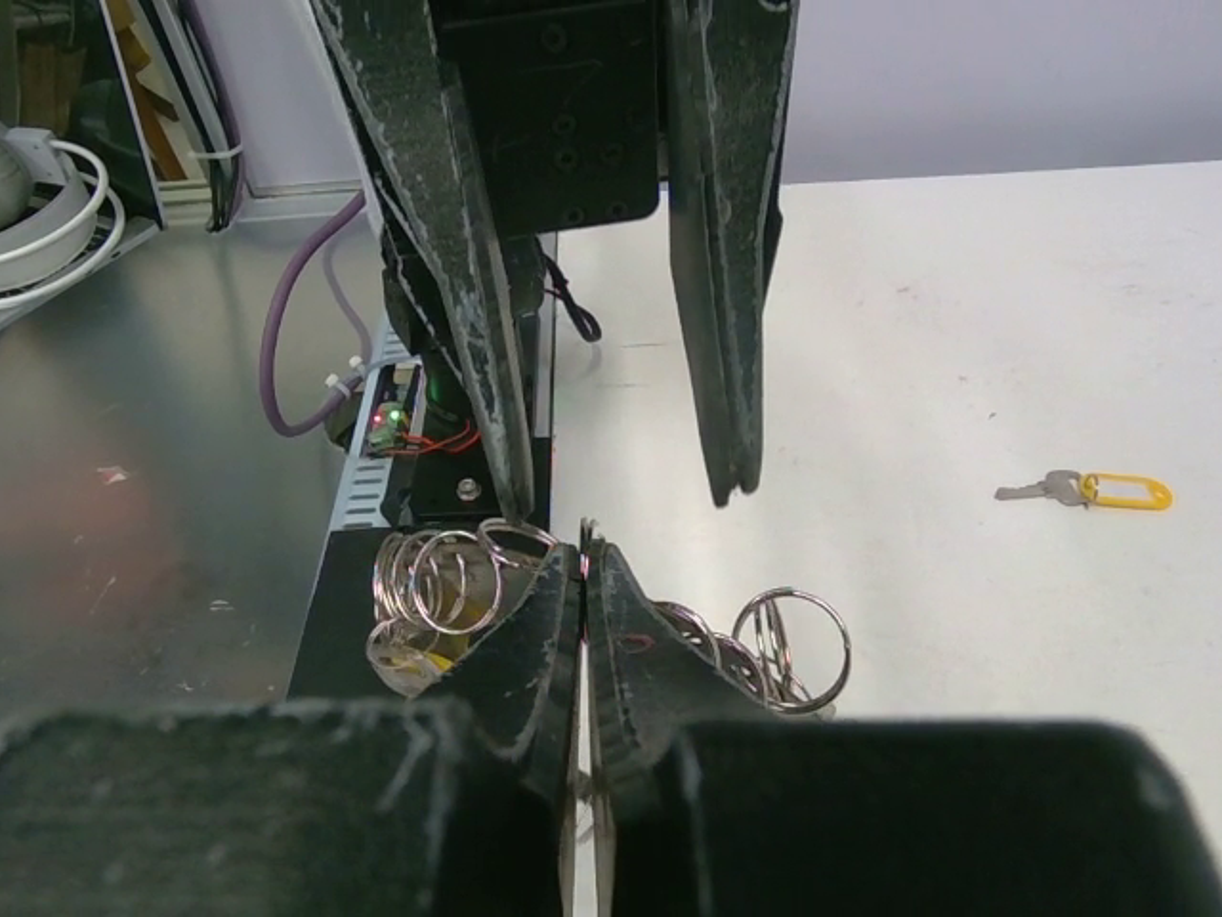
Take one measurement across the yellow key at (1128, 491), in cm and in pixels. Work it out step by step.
Physical size ≈ 5.0 cm
Endpoints: (1081, 488), (1170, 495)
Size in pixels = √((1170 − 1081)² + (495 − 488)²) = 89 px
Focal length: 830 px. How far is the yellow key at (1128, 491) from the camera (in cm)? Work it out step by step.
Distance = focal length × physical size ÷ size in pixels = 830 × 5.0 ÷ 89 = 46.6 cm
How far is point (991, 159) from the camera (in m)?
0.739
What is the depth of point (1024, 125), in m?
0.717
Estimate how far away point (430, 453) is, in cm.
50.4
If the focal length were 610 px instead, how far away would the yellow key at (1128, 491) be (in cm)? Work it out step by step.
Distance = focal length × physical size ÷ size in pixels = 610 × 5.0 ÷ 89 = 34.3 cm
